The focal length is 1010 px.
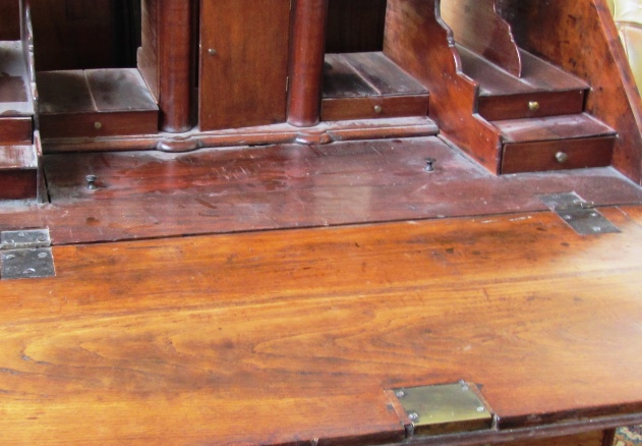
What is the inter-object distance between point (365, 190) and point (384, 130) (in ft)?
0.83

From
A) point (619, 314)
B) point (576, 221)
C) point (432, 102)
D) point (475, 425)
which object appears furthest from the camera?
point (432, 102)

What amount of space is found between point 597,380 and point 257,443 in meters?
0.41

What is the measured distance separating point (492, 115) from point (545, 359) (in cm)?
68

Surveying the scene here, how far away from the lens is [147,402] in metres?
1.07

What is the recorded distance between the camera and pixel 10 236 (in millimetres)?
1397

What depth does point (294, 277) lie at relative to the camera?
4.40 ft

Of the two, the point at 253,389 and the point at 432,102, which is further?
the point at 432,102

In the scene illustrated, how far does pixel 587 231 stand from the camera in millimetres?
1523

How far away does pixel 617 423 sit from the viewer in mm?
1125

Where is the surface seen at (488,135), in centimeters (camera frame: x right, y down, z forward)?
(29, -15, 172)

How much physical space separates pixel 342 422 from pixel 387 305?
0.25m

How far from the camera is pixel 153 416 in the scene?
1045 mm

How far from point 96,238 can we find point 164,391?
39 cm

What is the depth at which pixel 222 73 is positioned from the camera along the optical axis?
1.72 m

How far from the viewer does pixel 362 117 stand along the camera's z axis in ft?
6.09

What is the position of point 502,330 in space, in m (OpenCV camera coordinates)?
(0.22, 0.13, 1.24)

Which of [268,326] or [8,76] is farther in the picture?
[8,76]

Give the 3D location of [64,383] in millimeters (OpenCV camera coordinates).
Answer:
(-276, 173, 1091)

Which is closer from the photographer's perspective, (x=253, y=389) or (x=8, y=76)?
(x=253, y=389)

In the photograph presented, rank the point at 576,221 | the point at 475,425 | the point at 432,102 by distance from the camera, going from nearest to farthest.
1. the point at 475,425
2. the point at 576,221
3. the point at 432,102

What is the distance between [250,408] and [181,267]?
1.08ft

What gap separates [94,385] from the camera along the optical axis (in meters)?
1.09
